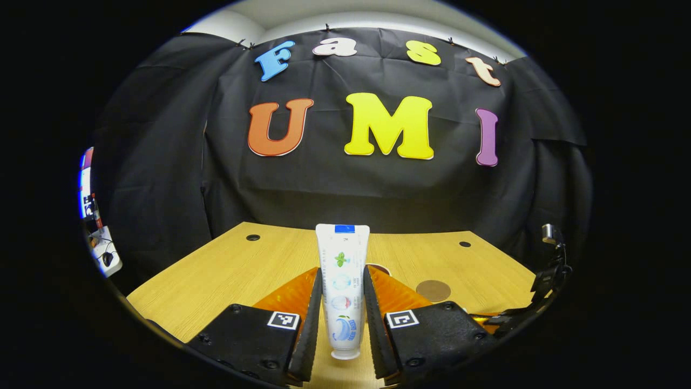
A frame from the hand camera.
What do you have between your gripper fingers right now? A white squeeze tube
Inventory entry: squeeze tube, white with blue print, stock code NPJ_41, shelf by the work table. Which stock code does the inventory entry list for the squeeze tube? The squeeze tube's stock code is NPJ_41.
ok so the wooden desktop @ x=215, y=269 and the white toothpaste tube @ x=344, y=246, which one is further away from the camera in this shot the wooden desktop
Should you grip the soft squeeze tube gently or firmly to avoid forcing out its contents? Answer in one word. Gently
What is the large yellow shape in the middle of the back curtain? A letter M
